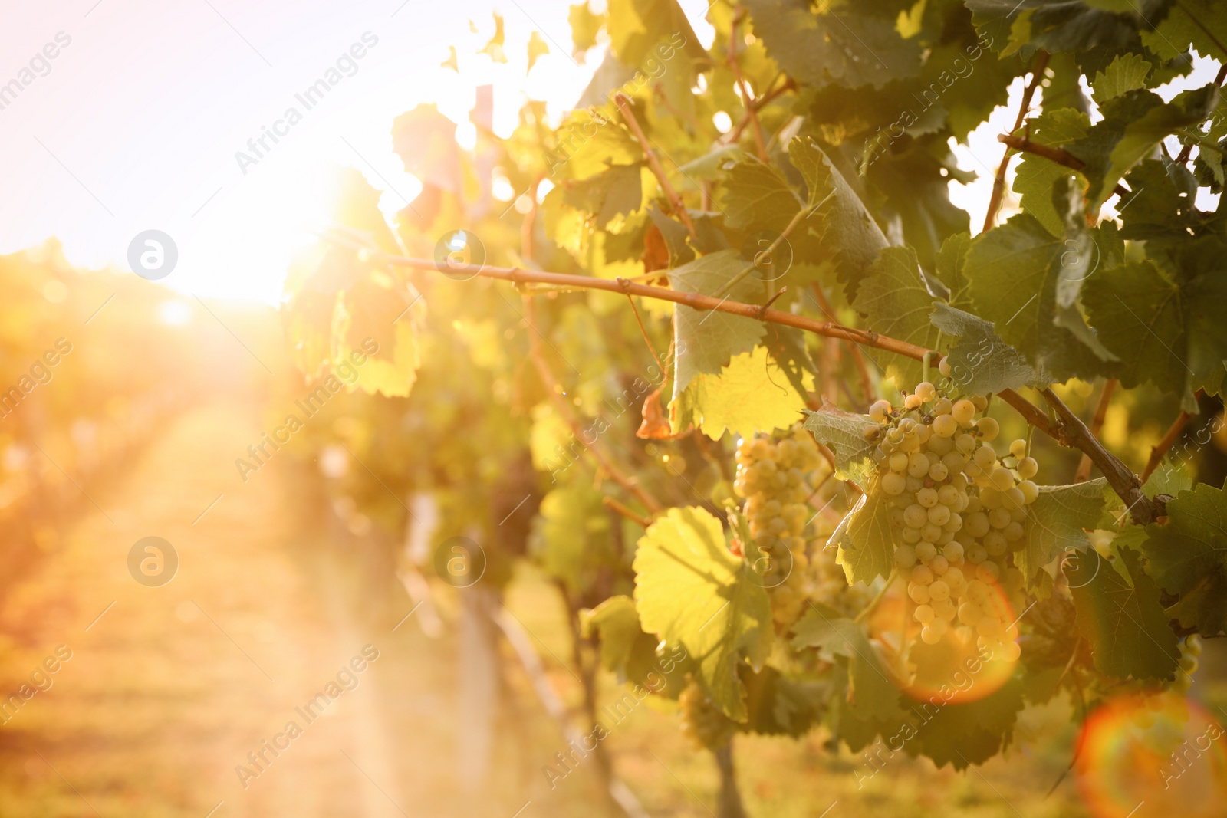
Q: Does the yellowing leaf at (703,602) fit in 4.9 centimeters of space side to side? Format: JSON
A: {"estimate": false}
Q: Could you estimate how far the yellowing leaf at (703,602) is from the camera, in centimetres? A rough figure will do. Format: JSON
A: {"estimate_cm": 63}
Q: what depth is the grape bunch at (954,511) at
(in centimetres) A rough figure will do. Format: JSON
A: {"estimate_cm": 48}
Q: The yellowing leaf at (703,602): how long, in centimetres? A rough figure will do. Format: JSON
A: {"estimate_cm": 15}
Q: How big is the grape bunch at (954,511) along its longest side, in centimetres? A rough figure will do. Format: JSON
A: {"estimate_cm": 15}
